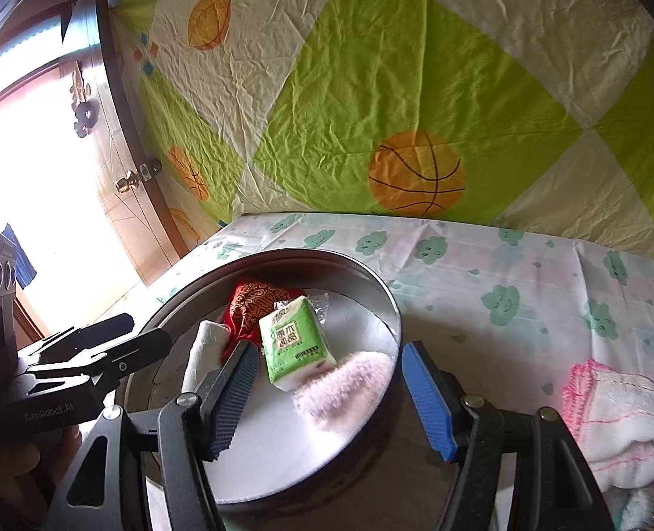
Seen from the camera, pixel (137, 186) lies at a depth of 677 mm.
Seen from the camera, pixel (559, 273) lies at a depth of 246 mm.
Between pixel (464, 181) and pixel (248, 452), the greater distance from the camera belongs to pixel (464, 181).
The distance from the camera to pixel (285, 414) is 203 mm.
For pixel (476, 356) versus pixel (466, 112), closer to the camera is pixel (476, 356).
